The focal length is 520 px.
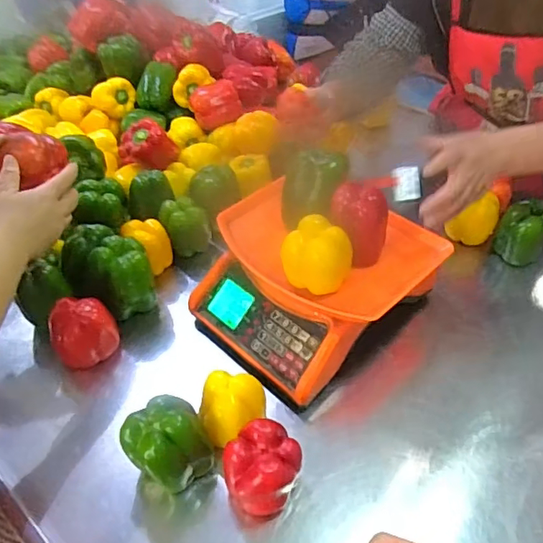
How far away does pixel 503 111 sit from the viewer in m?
1.00

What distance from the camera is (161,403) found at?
1.889 feet

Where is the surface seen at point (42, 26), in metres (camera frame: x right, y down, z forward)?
(-0.705, -0.753, 1.610)

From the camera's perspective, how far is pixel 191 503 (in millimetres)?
615

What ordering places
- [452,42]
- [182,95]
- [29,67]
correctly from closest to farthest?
[452,42], [182,95], [29,67]

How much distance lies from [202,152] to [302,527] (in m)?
0.71

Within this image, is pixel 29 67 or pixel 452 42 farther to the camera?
pixel 29 67

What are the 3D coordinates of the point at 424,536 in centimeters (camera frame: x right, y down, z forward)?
(16.6, 28.8, 56.7)

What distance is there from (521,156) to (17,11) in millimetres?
1532

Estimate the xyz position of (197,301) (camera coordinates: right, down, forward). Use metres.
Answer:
(-0.109, 0.044, 0.773)

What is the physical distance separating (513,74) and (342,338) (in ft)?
1.93

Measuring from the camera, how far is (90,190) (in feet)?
2.65

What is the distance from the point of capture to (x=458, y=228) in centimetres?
89.6

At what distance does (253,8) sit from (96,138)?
940 mm

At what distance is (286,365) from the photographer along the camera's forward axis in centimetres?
68.1

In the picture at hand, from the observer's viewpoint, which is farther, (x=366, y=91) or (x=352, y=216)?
(x=366, y=91)

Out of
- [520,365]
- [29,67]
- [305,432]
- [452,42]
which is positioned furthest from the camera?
[29,67]

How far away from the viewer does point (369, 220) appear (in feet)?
2.14

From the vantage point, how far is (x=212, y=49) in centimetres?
114.4

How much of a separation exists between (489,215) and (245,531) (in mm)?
621

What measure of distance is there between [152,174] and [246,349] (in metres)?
0.36

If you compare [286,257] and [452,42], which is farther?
[452,42]

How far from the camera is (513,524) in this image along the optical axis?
1.869ft
